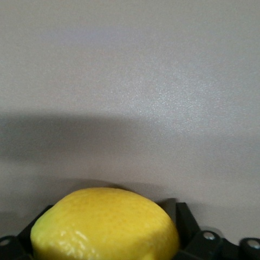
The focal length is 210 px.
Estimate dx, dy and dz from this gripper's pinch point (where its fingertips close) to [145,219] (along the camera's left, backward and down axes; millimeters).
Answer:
(-18, 49, -12)

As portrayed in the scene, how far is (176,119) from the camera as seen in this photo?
0.144 meters

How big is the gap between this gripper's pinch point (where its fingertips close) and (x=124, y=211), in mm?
53

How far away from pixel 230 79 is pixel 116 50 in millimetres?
82

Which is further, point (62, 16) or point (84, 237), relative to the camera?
point (62, 16)

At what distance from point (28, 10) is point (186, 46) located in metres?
0.105

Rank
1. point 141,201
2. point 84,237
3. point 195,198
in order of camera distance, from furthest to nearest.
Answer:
point 195,198 > point 141,201 > point 84,237

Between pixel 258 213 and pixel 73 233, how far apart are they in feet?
0.439

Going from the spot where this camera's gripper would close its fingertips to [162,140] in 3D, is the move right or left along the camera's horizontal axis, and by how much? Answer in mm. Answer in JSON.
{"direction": "right", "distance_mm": 32}

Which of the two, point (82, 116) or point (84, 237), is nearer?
point (84, 237)

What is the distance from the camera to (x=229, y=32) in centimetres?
14.2

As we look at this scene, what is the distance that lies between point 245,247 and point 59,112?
12.8 cm

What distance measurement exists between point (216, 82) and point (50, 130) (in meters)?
0.118

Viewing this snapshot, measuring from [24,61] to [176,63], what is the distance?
0.100 metres

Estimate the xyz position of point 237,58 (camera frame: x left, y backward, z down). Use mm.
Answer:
(-74, -144, -49)

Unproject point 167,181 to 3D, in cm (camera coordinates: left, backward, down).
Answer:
(-2.6, -14.7, 3.6)

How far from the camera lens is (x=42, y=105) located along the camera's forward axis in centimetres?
13.8

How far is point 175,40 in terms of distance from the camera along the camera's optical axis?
140 millimetres

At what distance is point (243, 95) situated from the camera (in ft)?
0.479

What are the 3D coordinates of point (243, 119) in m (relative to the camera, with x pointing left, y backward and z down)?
(-0.080, -0.147, -0.008)

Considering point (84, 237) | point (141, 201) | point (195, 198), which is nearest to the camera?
point (84, 237)

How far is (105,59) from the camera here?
0.454ft

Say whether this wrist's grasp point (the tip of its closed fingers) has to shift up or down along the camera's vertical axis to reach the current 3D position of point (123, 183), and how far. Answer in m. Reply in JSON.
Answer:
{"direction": "up", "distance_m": 0.023}

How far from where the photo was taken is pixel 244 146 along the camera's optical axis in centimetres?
14.9

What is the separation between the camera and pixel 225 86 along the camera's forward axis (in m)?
0.145

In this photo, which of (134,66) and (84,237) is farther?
(134,66)

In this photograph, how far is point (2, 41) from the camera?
13.4 centimetres
